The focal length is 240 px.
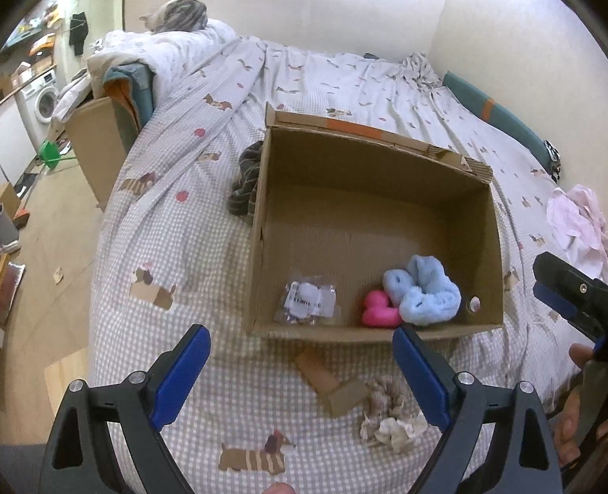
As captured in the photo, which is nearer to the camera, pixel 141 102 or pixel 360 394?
pixel 360 394

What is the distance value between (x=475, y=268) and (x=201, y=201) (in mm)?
399

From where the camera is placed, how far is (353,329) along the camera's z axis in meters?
0.23

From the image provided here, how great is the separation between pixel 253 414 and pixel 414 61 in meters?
1.86

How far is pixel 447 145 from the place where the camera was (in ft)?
2.05

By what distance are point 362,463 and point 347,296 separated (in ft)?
0.63

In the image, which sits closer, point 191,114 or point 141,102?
point 141,102

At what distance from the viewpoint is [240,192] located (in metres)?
0.32

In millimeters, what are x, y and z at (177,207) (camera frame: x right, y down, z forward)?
(-186, -60, 323)

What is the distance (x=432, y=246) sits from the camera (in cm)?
32.1

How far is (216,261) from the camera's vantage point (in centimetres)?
28.6

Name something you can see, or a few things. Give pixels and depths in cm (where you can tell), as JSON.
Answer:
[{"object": "pink cloth", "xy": [582, 225]}, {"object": "small clear packet", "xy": [308, 300]}, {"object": "dark striped cloth", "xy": [247, 182], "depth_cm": 31.4}, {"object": "open cardboard box", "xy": [260, 209]}, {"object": "cat", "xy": [177, 16]}]

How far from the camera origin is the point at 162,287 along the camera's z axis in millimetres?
249

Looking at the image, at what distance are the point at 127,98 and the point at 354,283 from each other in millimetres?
523

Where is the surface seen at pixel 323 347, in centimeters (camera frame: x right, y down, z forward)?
(2.0, 10.3, 23.6)

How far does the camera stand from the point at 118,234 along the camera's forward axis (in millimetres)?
295

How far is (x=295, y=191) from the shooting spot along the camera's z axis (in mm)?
307

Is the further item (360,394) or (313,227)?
(313,227)
